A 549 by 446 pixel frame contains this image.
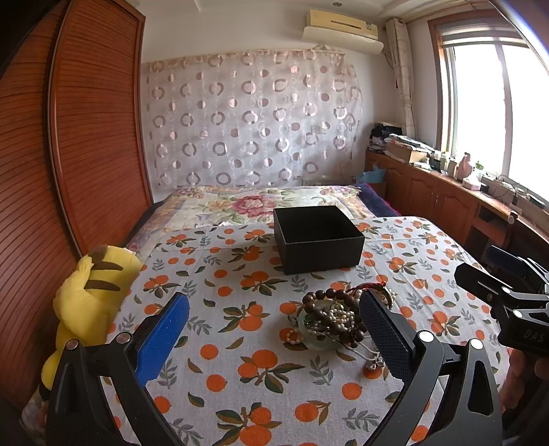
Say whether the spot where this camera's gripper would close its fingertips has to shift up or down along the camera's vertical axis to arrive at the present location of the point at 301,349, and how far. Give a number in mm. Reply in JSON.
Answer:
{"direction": "down", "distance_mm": 93}

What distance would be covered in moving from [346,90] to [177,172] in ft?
6.633

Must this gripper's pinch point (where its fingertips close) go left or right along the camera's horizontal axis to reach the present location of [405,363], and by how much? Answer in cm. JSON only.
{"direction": "right", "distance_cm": 4.8}

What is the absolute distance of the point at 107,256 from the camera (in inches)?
17.21

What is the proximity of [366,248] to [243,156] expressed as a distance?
1944 millimetres

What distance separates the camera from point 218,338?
22.0 cm

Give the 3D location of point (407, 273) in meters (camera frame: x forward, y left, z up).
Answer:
(0.303, -0.226, -0.068)

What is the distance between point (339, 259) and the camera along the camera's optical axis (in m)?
0.317

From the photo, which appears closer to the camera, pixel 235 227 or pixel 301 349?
pixel 301 349

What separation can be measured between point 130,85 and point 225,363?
1411mm

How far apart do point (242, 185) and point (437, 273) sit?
210.5cm

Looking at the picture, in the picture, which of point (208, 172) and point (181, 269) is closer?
point (181, 269)

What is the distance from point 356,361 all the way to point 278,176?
2164 millimetres

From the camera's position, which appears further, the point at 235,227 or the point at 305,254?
the point at 235,227

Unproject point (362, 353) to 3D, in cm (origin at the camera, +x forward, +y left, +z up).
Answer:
(19.4, -9.9, -13.5)

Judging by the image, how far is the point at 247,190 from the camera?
1480 millimetres

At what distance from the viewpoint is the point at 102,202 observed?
71.9 cm

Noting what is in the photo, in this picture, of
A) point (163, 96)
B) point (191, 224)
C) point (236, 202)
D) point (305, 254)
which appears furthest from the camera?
point (163, 96)

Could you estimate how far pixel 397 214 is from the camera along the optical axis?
111.6 cm

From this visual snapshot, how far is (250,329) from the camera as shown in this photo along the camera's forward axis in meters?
0.235

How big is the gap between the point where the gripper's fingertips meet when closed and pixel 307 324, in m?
0.129

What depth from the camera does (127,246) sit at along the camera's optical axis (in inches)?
30.84

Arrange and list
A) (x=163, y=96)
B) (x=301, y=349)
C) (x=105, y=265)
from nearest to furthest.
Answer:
(x=301, y=349), (x=105, y=265), (x=163, y=96)

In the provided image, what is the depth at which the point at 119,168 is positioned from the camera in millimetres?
851

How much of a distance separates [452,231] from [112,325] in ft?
5.678

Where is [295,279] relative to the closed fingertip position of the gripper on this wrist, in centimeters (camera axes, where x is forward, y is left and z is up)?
(18.0, -3.3, -3.4)

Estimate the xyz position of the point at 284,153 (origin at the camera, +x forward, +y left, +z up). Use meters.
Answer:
(2.102, -0.113, 0.839)
